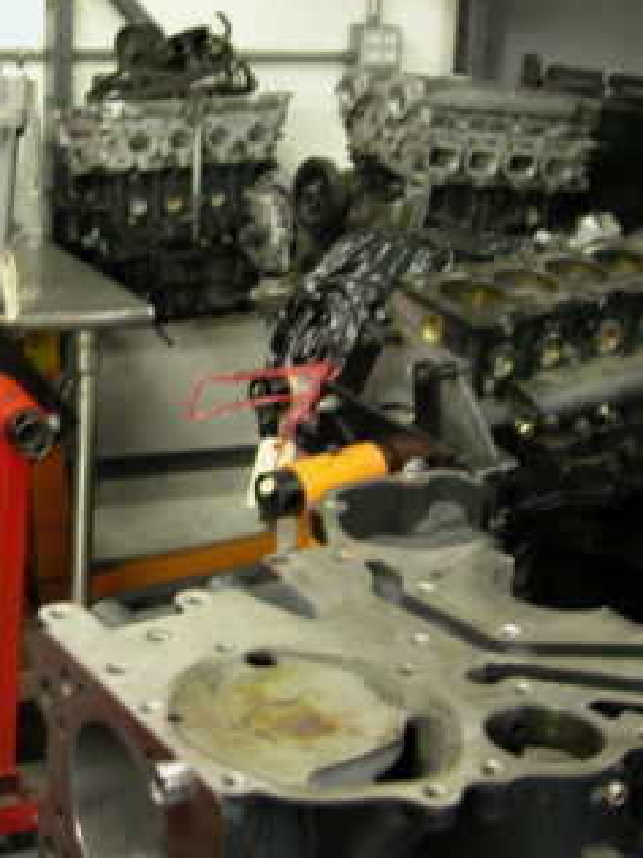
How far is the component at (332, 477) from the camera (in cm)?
178.0
